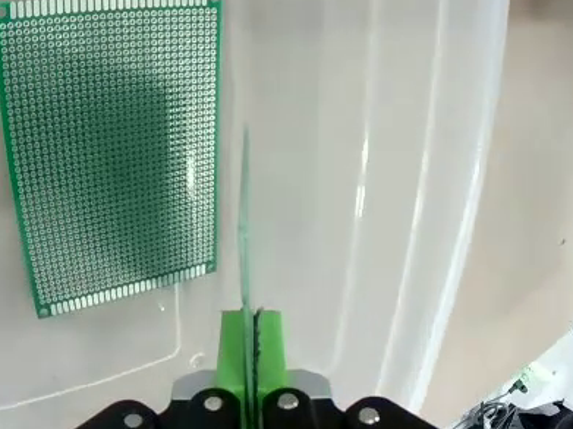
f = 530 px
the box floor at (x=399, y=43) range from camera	238 mm
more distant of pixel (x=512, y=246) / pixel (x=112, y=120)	Pixel (x=512, y=246)
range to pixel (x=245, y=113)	207 mm
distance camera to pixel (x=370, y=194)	271 mm
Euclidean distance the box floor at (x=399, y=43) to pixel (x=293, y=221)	99 mm
